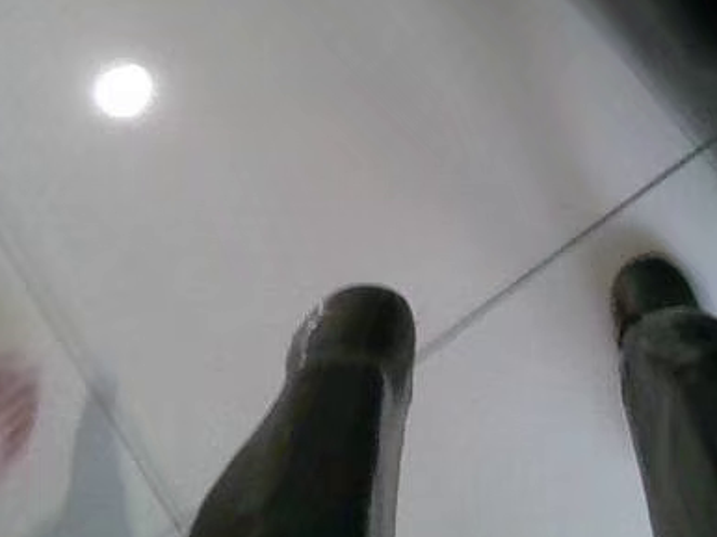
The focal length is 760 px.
Question: Need to know how much deeper point (38, 387) is than point (714, 450). A rough figure will do.
Answer: approximately 76 cm

Question: Please estimate how far point (459, 344) lies from point (625, 229). A rough figure will do.
Answer: approximately 18 cm

Question: From the camera, how far is point (459, 344)? A rough figure will do.
Answer: approximately 68 cm

Question: Less than 50 cm from the camera: is that where point (45, 428) is? True or false?
Answer: false

